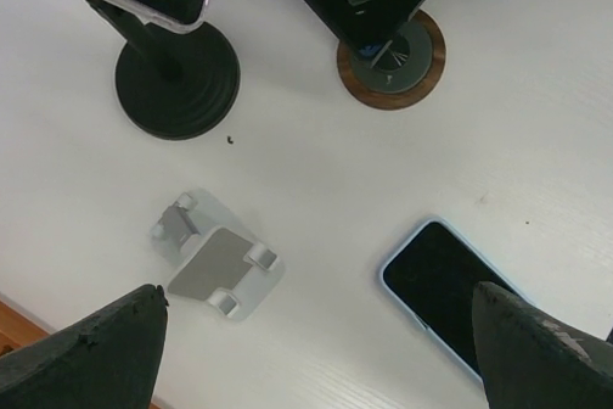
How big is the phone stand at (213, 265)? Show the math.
True size ≈ 10.8 cm
Edges: (162, 217), (257, 305)
Size in pixels = √((257 − 162)² + (305 − 217)²) = 129 px
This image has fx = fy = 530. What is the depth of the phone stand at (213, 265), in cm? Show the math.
Distance from the camera = focal length × true size ÷ size in pixels = 530 × 10.8 ÷ 129 = 44.4 cm
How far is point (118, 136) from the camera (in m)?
0.48
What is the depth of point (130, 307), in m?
0.12
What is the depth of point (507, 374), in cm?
11.8
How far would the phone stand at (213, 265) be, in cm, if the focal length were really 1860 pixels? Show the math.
Distance from the camera = focal length × true size ÷ size in pixels = 1860 × 10.8 ÷ 129 = 155.7 cm
